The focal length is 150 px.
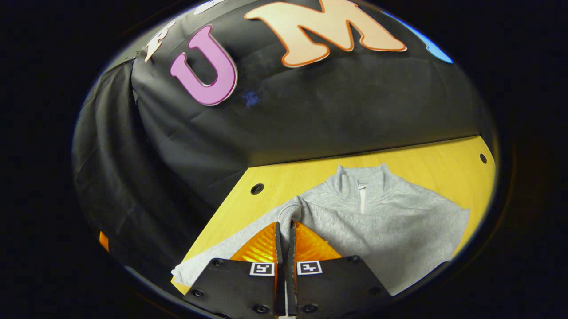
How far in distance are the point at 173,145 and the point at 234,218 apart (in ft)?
1.633

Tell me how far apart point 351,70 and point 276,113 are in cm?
25.3

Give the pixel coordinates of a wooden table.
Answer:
(422, 159)

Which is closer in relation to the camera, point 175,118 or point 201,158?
point 175,118

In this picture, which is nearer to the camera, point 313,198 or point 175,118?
point 313,198

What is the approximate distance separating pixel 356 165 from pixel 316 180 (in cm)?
12.9

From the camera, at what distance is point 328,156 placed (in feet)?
1.494

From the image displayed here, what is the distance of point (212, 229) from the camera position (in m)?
0.391

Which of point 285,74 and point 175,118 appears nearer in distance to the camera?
point 285,74

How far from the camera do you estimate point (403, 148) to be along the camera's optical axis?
1.073 ft

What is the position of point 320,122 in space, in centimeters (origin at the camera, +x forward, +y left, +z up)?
(38.4, -10.1, 13.0)

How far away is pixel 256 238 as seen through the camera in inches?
3.99

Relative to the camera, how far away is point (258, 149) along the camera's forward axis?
50.9 centimetres

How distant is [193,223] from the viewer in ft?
2.186

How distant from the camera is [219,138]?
1.633 ft

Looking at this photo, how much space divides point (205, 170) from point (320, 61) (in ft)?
2.172

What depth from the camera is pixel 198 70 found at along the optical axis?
0.303 meters

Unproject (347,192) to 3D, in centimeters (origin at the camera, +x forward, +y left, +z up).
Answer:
(31.9, -15.3, -8.0)
